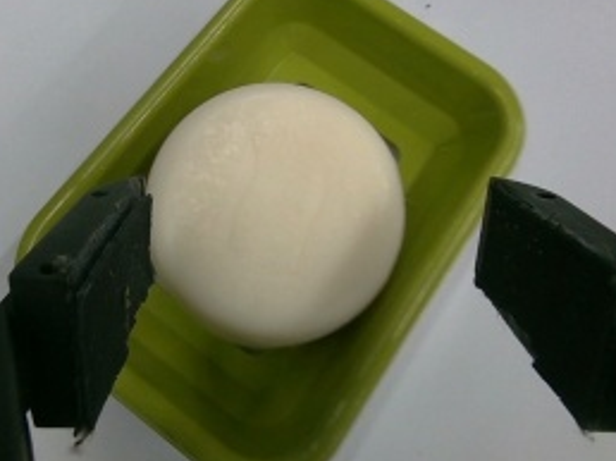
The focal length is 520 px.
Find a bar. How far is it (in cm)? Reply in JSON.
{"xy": [278, 211], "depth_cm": 12.0}
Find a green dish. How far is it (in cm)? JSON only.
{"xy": [466, 94], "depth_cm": 15.5}
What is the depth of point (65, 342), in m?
0.067
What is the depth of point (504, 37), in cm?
19.7
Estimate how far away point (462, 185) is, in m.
0.145
